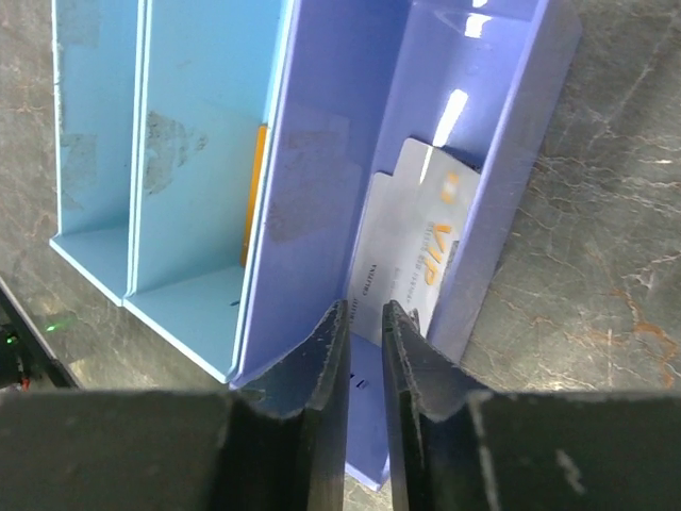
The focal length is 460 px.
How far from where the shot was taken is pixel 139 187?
20.9 cm

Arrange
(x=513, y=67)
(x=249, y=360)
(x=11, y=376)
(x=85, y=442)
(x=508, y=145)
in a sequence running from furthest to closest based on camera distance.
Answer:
(x=11, y=376), (x=249, y=360), (x=513, y=67), (x=508, y=145), (x=85, y=442)

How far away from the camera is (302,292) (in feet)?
0.678

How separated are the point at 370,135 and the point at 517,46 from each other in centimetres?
6.8

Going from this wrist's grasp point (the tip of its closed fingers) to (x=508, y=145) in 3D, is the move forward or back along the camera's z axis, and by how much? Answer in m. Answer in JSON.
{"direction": "back", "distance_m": 0.024}

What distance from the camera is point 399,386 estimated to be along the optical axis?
0.266ft

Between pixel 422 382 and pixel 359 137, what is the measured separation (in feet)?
0.446

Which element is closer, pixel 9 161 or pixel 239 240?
pixel 239 240

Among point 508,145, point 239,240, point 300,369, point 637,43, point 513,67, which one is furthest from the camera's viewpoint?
point 239,240

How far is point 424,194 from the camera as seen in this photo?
7.86 inches

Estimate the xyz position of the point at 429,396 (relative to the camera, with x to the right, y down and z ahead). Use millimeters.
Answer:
(15, 23, 74)

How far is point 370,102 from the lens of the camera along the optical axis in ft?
0.632

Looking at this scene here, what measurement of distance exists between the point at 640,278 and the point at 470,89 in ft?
0.319

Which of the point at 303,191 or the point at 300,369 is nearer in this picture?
the point at 300,369

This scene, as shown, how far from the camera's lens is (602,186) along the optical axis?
0.165 m

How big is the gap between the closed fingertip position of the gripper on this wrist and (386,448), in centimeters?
6.1

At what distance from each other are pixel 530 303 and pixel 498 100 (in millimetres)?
85

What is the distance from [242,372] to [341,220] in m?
0.078

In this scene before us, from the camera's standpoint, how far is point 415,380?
83 mm

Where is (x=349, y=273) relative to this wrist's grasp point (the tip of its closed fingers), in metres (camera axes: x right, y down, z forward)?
(-0.004, -0.008, 0.085)

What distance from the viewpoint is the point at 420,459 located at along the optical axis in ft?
0.172

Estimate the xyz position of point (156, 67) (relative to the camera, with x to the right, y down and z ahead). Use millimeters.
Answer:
(-74, -76, 191)

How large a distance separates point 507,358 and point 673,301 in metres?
0.069

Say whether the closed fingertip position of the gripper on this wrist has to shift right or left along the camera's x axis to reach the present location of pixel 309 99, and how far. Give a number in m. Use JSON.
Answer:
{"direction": "left", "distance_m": 0.019}

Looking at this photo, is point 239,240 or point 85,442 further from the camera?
point 239,240

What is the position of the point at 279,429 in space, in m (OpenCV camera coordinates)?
(-0.006, 0.016, 0.044)

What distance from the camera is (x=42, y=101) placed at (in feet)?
1.305
